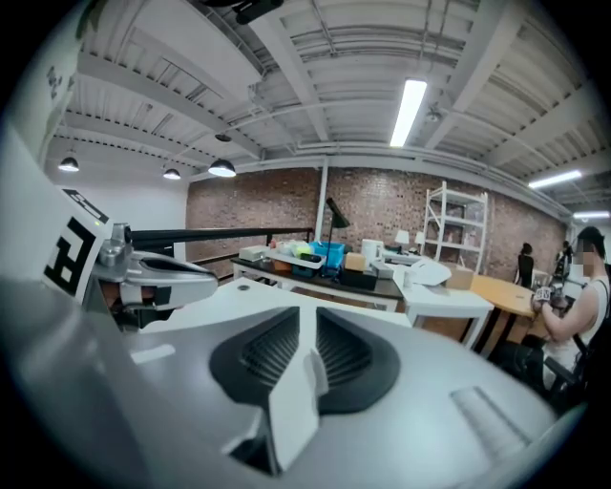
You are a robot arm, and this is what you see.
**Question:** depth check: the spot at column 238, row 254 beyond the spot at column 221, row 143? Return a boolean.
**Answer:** false

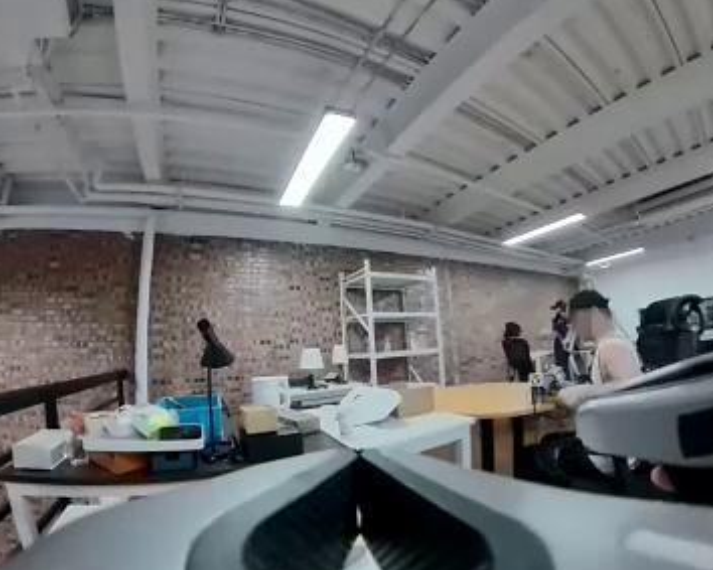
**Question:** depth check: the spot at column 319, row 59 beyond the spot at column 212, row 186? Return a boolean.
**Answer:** false

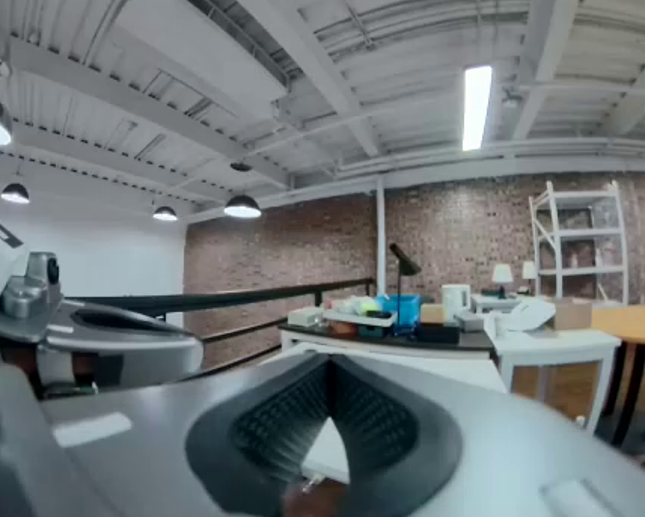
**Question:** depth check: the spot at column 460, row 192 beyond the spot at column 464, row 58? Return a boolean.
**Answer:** true

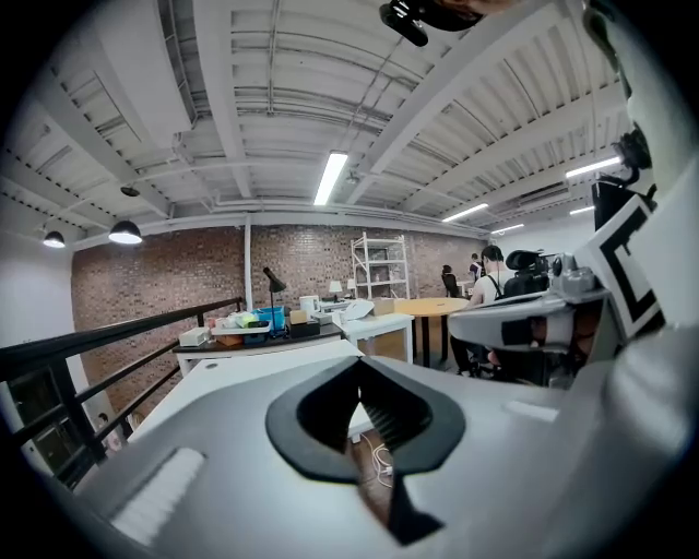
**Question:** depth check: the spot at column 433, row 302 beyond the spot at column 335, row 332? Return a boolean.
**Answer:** true

